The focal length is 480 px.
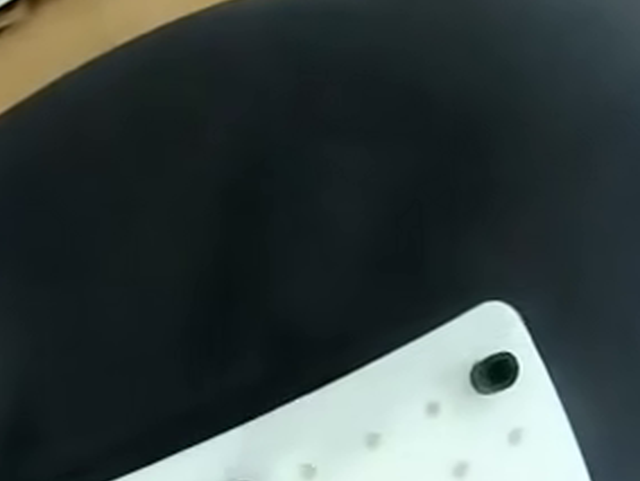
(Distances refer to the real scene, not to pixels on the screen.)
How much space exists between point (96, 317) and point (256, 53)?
0.13 metres

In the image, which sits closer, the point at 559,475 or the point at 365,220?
the point at 559,475

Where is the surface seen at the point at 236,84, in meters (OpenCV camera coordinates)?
(-0.031, -0.064, 0.186)

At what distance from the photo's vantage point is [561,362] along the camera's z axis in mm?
142

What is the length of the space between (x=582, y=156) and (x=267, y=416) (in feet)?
0.52

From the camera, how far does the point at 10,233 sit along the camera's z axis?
0.527 feet

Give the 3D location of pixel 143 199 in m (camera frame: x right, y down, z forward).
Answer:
(-0.062, -0.016, 0.164)

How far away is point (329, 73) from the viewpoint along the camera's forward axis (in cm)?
18.8

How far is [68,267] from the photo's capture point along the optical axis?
15.4cm

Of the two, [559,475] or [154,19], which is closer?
[559,475]

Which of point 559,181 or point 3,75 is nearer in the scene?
point 559,181

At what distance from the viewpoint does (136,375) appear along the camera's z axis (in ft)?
0.45

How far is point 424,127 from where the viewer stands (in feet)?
0.58

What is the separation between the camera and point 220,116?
0.18 m

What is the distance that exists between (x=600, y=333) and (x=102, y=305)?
0.17 metres

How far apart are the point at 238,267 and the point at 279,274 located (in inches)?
0.53

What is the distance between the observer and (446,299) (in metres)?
0.15

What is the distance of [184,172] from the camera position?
0.554 ft

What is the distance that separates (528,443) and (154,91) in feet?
0.62

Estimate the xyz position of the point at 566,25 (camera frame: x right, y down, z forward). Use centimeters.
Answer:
(13.4, -11.8, 21.1)

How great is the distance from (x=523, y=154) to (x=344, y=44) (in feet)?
0.28

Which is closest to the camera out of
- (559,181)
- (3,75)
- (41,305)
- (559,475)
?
(559,475)

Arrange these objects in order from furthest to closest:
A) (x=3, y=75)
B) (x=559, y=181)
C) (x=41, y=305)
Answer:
(x=3, y=75), (x=559, y=181), (x=41, y=305)
